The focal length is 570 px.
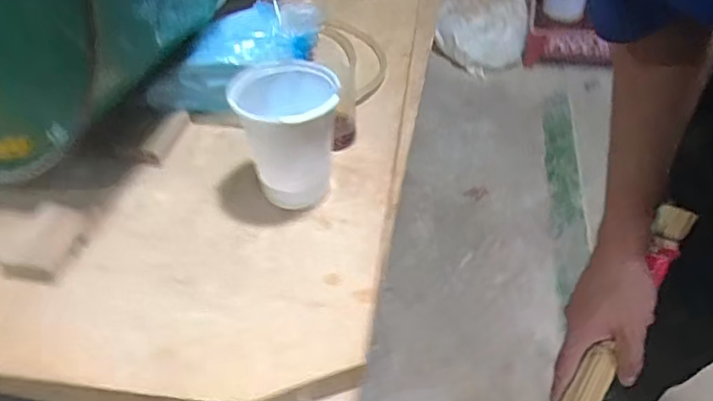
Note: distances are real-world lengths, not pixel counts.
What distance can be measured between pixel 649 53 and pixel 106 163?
1.970ft

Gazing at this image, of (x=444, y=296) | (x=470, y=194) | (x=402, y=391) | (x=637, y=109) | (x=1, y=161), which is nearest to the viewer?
(x=637, y=109)

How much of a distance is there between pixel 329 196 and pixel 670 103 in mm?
358

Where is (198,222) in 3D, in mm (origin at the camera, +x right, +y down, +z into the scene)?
(-179, 24, 645)

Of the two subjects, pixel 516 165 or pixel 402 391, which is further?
pixel 516 165

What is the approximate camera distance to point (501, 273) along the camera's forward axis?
153.1 cm

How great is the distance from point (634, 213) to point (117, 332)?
19.50 inches

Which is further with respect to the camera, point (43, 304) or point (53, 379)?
point (43, 304)

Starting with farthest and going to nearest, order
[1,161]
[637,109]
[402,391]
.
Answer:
[402,391] > [1,161] > [637,109]

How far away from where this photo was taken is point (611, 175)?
0.511 metres

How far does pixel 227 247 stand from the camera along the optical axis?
0.620 meters

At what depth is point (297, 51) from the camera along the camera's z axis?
32.04 inches

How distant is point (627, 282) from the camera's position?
0.533 metres

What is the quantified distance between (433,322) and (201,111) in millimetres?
866

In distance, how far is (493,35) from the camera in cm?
205.3

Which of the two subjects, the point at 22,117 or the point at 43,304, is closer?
the point at 43,304

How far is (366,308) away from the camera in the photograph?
55.3 centimetres

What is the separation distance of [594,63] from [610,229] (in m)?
1.874

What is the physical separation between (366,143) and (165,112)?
281 millimetres

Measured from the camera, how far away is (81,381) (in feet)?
1.648

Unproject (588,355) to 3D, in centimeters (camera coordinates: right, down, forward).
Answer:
(22.6, 15.1, 55.4)

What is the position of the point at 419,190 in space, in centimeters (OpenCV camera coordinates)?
(19.3, -3.0, 174.3)

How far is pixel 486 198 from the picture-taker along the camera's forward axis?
69.35 inches
